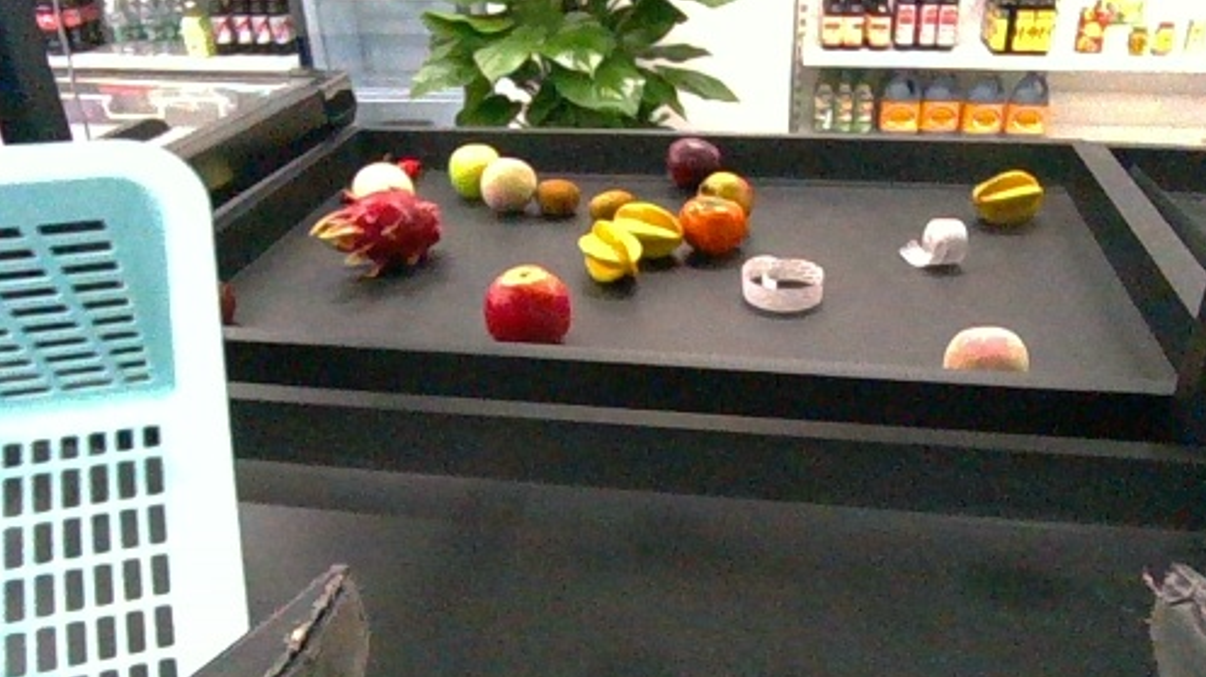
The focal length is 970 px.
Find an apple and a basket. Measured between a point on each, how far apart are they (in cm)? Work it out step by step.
Apple: at (530, 302), depth ≈ 103.8 cm
Basket: at (52, 486), depth ≈ 46.1 cm
Gap in the image plane ≈ 20.2 cm
Depth gap = 103.8 − 46.1 = 57.7 cm
Distance = √(gap in the image plane² + depth gap²) = √(20.2² + 57.7²) = 61.1 cm
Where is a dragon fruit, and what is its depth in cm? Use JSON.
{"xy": [379, 229], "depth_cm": 120.8}
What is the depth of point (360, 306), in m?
1.150
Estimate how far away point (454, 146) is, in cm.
157.2
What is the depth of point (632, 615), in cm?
70.6
